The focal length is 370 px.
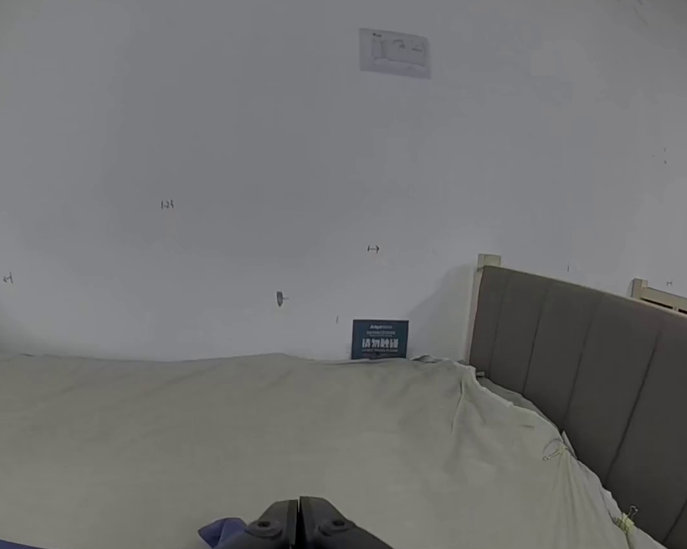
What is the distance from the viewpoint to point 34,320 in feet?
3.08

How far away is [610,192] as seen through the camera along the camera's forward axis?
1.18m

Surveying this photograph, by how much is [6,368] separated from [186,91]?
1.00 metres

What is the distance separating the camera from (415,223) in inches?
43.09

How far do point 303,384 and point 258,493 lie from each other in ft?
1.34

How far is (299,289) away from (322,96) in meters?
0.58

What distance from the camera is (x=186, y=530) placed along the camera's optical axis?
338 millimetres

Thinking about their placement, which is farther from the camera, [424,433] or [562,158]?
[562,158]

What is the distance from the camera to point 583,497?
394 mm

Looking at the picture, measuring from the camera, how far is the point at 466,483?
466mm

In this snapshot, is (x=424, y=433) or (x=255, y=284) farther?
(x=255, y=284)

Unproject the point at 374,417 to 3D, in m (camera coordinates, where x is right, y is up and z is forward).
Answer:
(0.066, -0.279, 0.679)

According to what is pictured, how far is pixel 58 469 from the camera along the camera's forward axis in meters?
0.39

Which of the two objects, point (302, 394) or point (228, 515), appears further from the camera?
point (302, 394)

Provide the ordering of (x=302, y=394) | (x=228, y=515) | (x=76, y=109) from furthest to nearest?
(x=76, y=109)
(x=302, y=394)
(x=228, y=515)

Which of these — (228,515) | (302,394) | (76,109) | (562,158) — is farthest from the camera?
(562,158)

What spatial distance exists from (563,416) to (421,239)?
0.66 m

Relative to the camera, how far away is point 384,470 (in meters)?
0.50

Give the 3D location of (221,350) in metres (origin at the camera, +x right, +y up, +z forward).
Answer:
(-0.370, -0.224, 1.046)

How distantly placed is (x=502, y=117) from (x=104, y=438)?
138.8 centimetres

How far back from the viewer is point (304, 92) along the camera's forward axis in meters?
1.01

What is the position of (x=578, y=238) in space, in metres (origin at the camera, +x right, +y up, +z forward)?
(0.857, 0.166, 1.179)

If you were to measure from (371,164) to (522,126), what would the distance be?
56.0cm
